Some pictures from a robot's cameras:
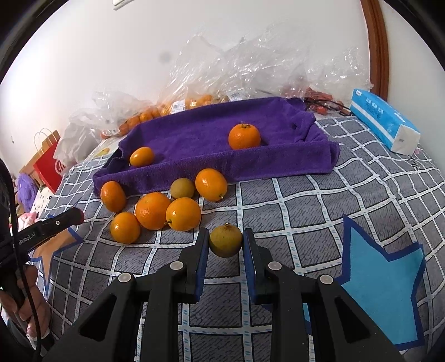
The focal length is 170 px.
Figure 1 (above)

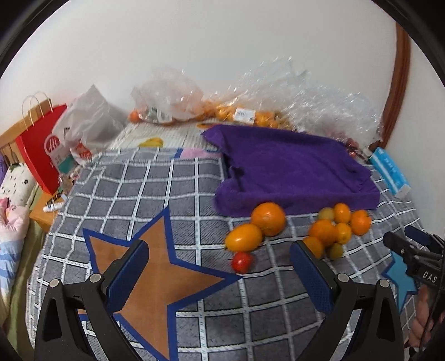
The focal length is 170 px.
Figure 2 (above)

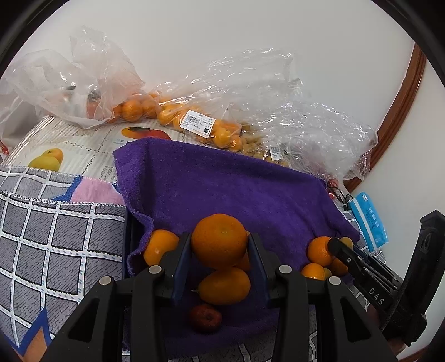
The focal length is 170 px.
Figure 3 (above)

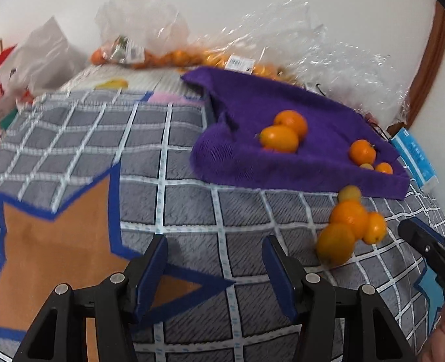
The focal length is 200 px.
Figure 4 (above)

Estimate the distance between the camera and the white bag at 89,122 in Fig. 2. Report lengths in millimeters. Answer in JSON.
{"result_mm": 354}
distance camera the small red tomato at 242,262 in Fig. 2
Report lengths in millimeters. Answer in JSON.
{"result_mm": 162}
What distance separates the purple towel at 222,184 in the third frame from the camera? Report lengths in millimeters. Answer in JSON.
{"result_mm": 227}
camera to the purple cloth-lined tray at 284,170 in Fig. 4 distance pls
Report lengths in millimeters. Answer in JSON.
{"result_mm": 162}
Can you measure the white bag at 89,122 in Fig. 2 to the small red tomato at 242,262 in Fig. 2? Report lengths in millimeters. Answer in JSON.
{"result_mm": 518}
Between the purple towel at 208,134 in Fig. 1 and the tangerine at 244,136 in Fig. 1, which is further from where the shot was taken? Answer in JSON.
{"result": "purple towel"}
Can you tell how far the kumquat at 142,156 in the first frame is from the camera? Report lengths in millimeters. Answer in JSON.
{"result_mm": 240}
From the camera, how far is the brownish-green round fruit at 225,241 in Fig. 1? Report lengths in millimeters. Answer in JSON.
{"result_mm": 105}
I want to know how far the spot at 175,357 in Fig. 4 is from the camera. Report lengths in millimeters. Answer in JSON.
{"result_mm": 72}
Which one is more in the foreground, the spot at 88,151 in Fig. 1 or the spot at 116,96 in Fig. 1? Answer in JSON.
{"result": "spot at 116,96 in Fig. 1"}
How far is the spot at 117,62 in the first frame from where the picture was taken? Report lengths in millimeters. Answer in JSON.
{"result_mm": 376}
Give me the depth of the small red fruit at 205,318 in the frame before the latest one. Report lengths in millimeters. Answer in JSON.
{"result_mm": 96}
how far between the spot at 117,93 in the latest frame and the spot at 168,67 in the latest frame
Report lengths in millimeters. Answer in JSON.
{"result_mm": 156}
